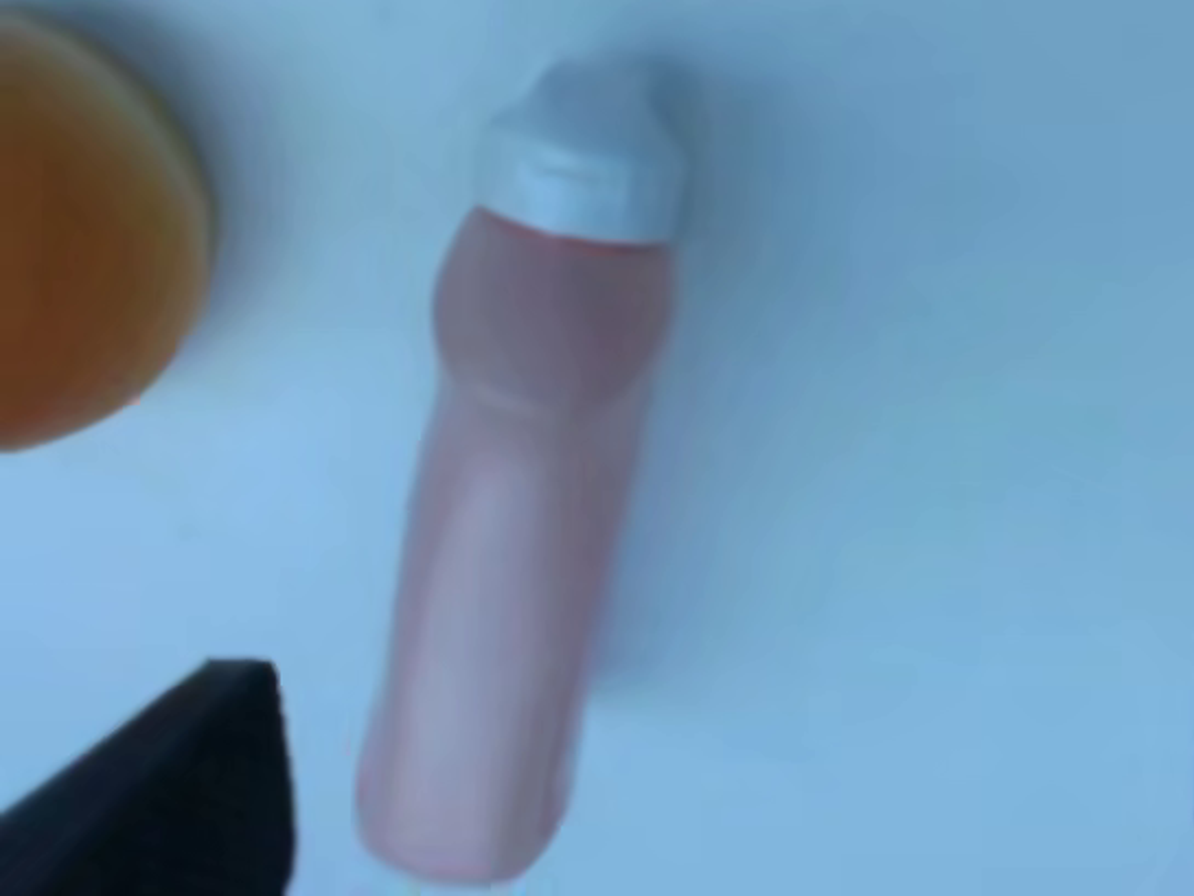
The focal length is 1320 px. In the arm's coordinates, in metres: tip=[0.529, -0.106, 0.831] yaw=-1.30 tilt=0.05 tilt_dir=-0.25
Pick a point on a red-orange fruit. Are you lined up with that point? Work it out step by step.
Red-orange fruit: pixel (77, 239)
Where the gripper would land: (711, 371)
Error right in the picture ≈ -0.079 m
Error up in the picture ≈ 0.031 m
Picture right, in the arm's axes = (cos(yaw), sin(yaw)) = (cos(-1.30), sin(-1.30)) = (0.267, -0.964)
Picture up, in the arm's axes = (-sin(yaw), cos(yaw)) = (0.964, 0.267)
Move = error right × picture right + error up × picture up = -0.079 × (0.267, -0.964) + 0.031 × (0.964, 0.267) = (0.009, 0.084) m
Goal = tip + move = (0.529, -0.106) + (0.009, 0.084) = (0.538, -0.022) m
Length of the move = √(0.009² + 0.084²) = 0.084 m
Lined up (within 0.02 m)? 0.084 ≥ 0.02, so no
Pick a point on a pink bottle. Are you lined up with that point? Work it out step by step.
Pink bottle: pixel (537, 546)
Where the gripper would land: (711, 371)
Error right in the picture ≈ -0.024 m
Error up in the picture ≈ -0.009 m
Picture right, in the arm's axes = (cos(yaw), sin(yaw)) = (cos(-1.30), sin(-1.30)) = (0.267, -0.964)
Picture up, in the arm's axes = (-sin(yaw), cos(yaw)) = (0.964, 0.267)
Move = error right × picture right + error up × picture up = -0.024 × (0.267, -0.964) + (-0.009) × (0.964, 0.267) = (-0.015, 0.021) m
Goal = tip + move = (0.529, -0.106) + (-0.015, 0.021) = (0.514, -0.085) m
Length of the move = √((-0.015)² + 0.021²) = 0.026 m
Lined up (within 0.02 m)? 0.026 ≥ 0.02, so no
